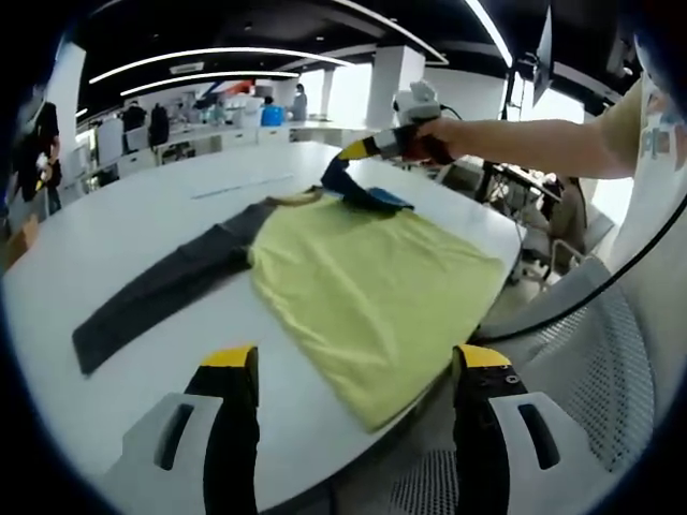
How far off is the spot at pixel (243, 253) from whoever took this picture, in centimeters? No need to be exact.

27 cm

How far off is the spot at pixel (286, 339) from whoever took this picture, in centimeters? No need to be exact.

20 cm

How far off is the spot at pixel (247, 365) from whoever took this picture, in centimeters? No need to be exact.

9 cm

How far off is the spot at pixel (305, 63) from whoever took this picture, in centimeters? No need to be exact.

460 cm

How far off is the spot at pixel (376, 411) from whoever took this picture, in centimeters? No need to be exact.

15 cm

